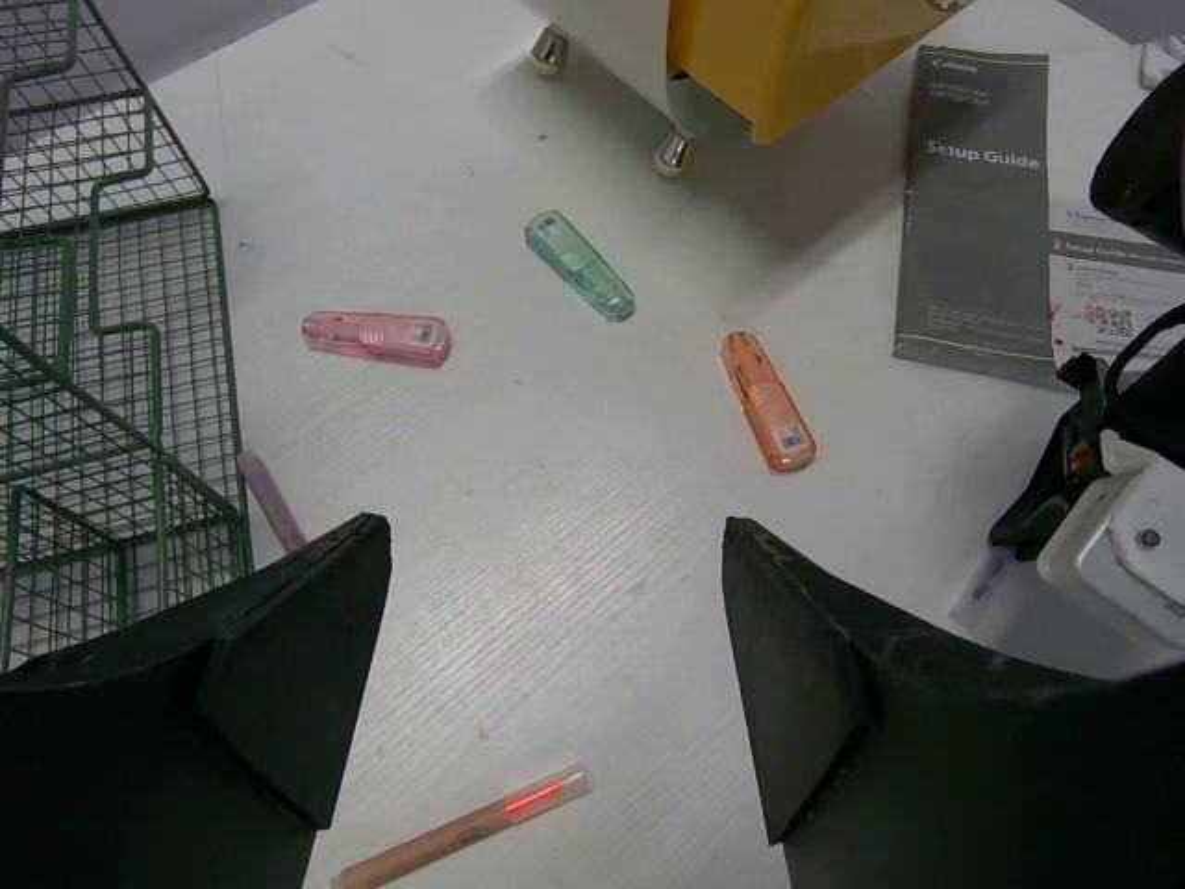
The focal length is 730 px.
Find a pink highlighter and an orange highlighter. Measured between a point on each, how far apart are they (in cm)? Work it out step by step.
Pink highlighter: pixel (360, 334), depth: about 41.5 cm
Orange highlighter: pixel (780, 426), depth: about 39.0 cm
Gap across the image: about 23.9 cm
Depth gap = 41.5 - 39.0 = 2.5 cm
Distance = sqrt(gap across the image^2 + depth gap^2) = sqrt(23.9^2 + 2.5^2) = 24.0 cm
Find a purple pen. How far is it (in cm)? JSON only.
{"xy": [256, 476], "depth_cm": 38.6}
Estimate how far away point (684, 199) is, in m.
0.468
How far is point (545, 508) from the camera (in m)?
0.386
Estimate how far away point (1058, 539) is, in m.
0.241
